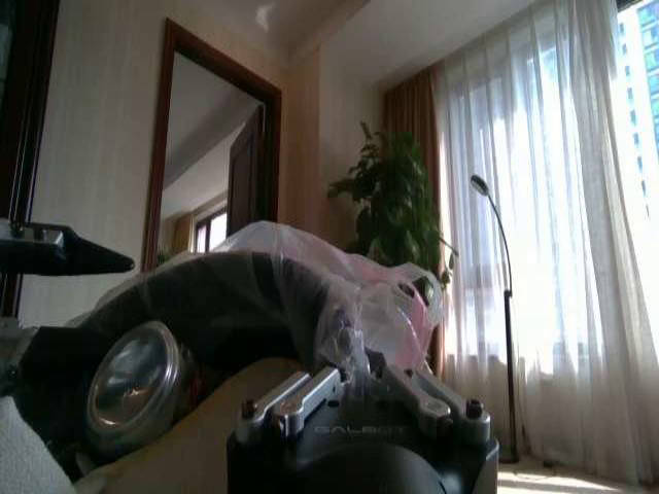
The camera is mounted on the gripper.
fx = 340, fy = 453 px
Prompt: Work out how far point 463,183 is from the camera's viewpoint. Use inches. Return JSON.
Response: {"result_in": 106.0}

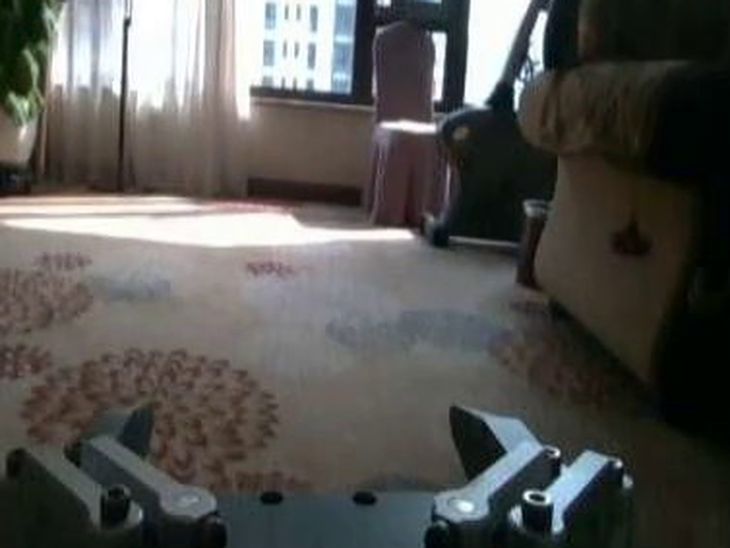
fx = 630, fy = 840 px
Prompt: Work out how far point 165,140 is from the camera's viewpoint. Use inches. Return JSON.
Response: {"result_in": 150.9}

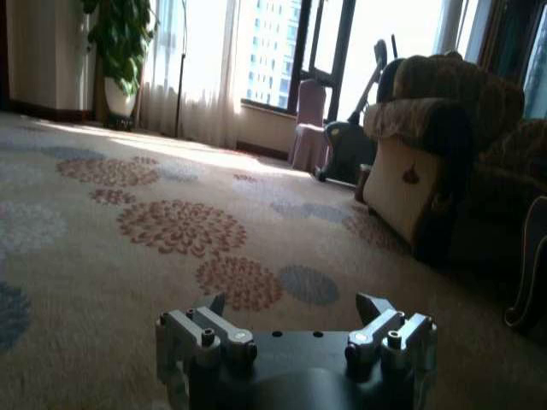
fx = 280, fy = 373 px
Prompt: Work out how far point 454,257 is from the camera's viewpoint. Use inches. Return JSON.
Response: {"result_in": 60.2}

